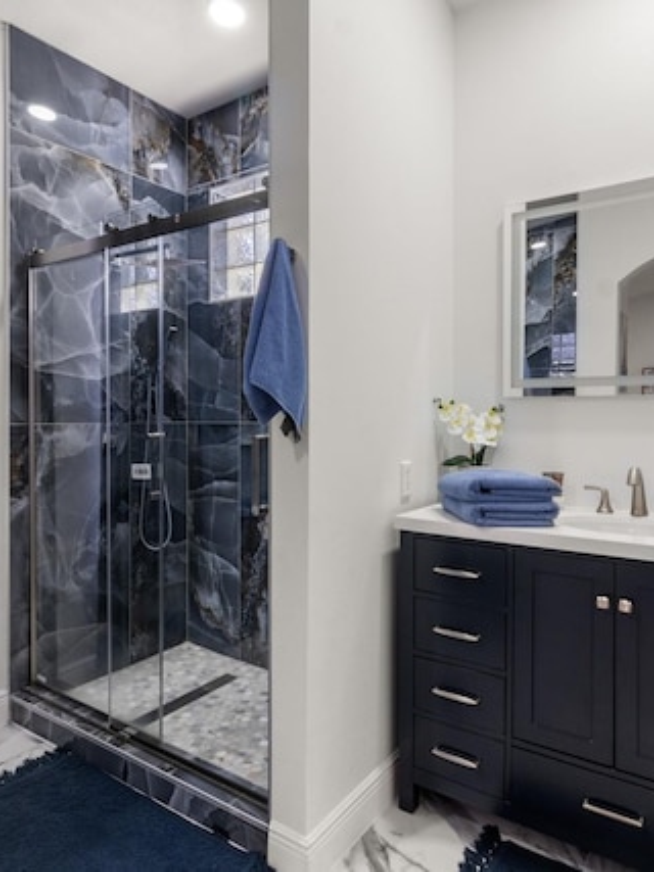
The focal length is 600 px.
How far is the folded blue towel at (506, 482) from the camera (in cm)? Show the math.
Edge pixels: (437, 484), (559, 484)
Physical size ≈ 35.6 cm
Size in the image = 559 - 437 = 122 px
Depth = focal length · physical size / size in the image = 600 · 35.6 / 122 = 175.1 cm
